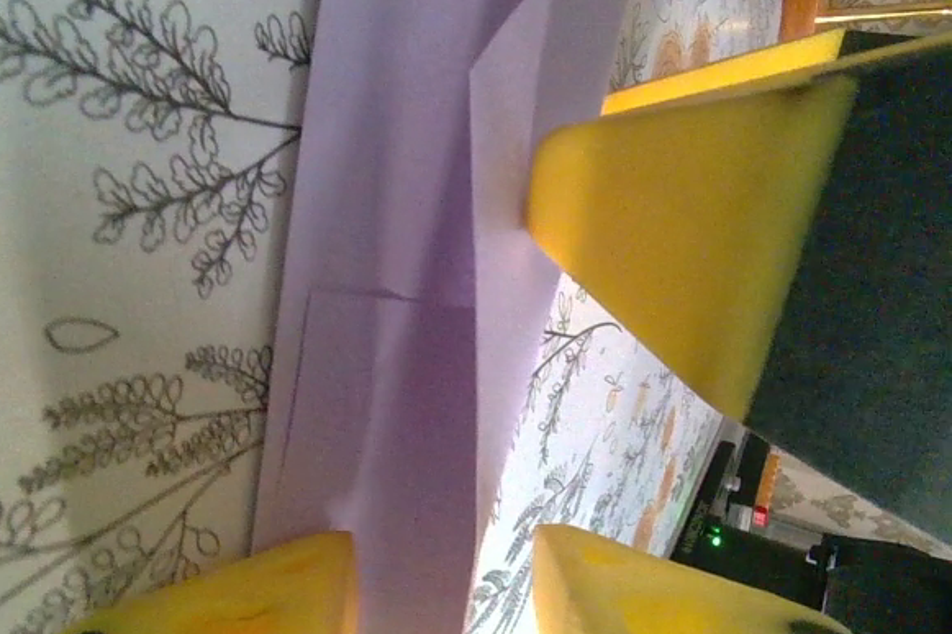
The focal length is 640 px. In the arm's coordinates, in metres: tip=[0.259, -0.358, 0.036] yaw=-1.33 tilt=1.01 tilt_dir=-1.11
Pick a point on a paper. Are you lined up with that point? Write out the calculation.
Paper: pixel (395, 259)
Going straight down, the gripper lands at: (379, 533)
Gap right in the image ≈ 0.008 m
Gap up in the image ≈ 0.042 m
Image right, in the arm's axes = (cos(yaw), sin(yaw)) = (cos(-1.33), sin(-1.33)) = (0.238, -0.971)
Image up, in the arm's axes = (-sin(yaw), cos(yaw)) = (0.971, 0.238)
Move = gap right × image right + gap up × image up = 0.008 × (0.238, -0.971) + 0.042 × (0.971, 0.238) = (0.043, 0.002) m
Goal = tip + move = (0.259, -0.358) + (0.043, 0.002) = (0.302, -0.356) m
Length of the move = √(0.043² + 0.002²) = 0.043 m
Lined up (within 0.02 m)? 0.043 ≥ 0.02, so no
